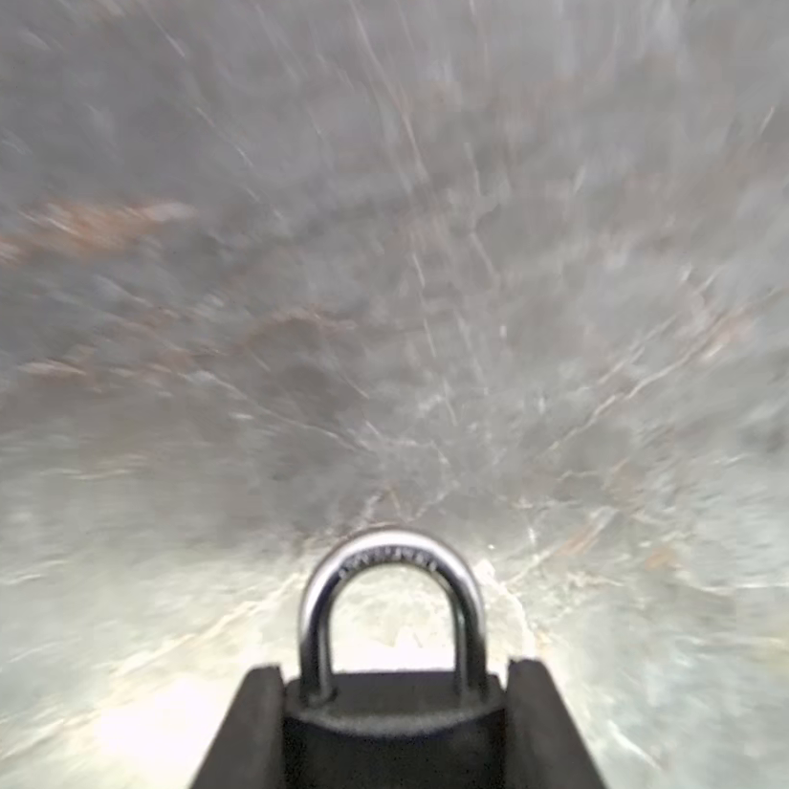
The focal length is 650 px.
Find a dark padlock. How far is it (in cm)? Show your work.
Position in the image: (391, 737)
Opposite edges: (285, 722), (503, 721)
Size in pixels = √((503 - 285)² + (722 - 721)²) = 218 px
Actual size ≈ 2.8 cm
Depth = focal length · actual size / size in pixels = 650 · 2.8 / 218 = 8.3 cm
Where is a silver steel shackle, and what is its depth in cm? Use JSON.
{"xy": [384, 546], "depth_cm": 9.2}
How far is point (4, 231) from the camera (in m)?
0.15
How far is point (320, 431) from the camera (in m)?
0.16
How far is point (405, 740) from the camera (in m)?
0.08
